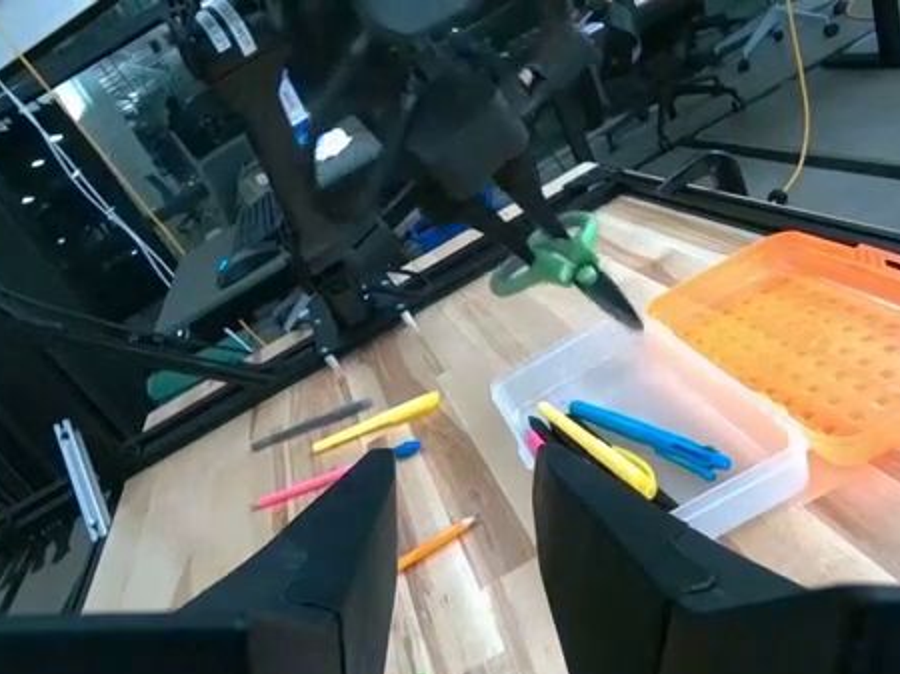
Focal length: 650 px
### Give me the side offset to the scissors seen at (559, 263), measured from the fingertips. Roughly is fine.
Right by 82 mm.

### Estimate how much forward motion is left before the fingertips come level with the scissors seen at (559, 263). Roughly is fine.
~284 mm.

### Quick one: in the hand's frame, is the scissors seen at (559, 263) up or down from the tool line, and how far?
Down by 26 mm.

